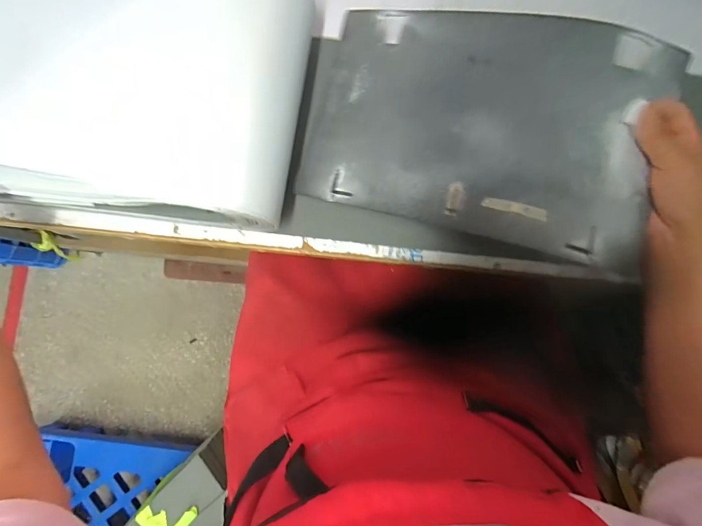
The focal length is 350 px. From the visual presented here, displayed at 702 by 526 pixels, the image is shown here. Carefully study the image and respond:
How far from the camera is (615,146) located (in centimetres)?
31.8

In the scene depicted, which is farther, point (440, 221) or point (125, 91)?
point (125, 91)

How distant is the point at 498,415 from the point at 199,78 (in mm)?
529

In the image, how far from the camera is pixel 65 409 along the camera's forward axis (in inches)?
41.66

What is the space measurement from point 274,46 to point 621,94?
0.343 m

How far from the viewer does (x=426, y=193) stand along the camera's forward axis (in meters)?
0.350

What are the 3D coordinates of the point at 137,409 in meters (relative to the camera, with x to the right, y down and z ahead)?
(-0.678, 0.467, 1.076)

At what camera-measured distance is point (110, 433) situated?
1055mm

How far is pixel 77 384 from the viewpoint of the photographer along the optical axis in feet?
3.523

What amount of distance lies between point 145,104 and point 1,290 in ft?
3.641

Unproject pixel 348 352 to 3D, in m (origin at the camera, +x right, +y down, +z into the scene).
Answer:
(-0.004, 0.115, 0.441)

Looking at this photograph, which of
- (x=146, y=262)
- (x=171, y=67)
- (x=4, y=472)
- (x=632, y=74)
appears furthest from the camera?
(x=146, y=262)

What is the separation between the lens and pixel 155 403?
1.078m

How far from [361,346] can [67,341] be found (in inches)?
44.48

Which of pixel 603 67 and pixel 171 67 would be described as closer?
pixel 603 67

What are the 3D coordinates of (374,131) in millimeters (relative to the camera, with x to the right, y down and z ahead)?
(25, -143, 378)

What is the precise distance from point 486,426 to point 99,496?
3.711ft

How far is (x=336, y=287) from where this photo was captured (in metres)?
0.487

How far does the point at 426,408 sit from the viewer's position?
1.174 feet

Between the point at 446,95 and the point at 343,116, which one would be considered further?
the point at 343,116

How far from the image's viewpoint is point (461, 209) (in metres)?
0.338

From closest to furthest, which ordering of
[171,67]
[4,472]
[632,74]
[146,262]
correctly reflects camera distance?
[4,472] < [632,74] < [171,67] < [146,262]

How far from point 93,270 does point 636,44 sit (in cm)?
141.0
